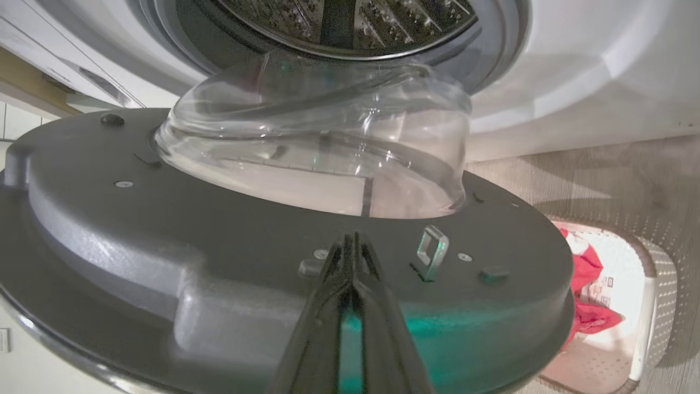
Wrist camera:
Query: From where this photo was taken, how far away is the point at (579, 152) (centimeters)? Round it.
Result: The point at (579, 152) sits about 49 cm away.
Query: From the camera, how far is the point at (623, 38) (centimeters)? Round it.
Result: Approximately 21 cm.
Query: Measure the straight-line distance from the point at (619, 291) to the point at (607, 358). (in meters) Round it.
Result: It comes to 0.09 m.
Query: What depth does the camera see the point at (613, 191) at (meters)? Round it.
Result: I'd say 0.44 m.
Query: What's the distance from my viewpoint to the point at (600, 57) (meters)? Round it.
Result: I'd say 0.24 m.
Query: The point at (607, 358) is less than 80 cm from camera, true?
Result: yep
